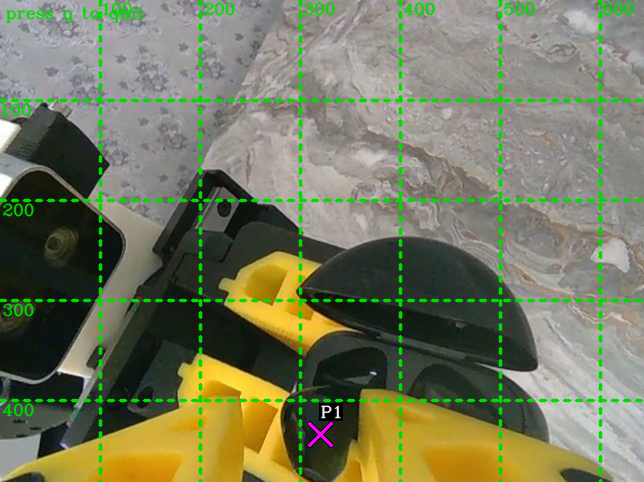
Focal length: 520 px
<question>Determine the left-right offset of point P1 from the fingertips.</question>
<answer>3 mm right.</answer>
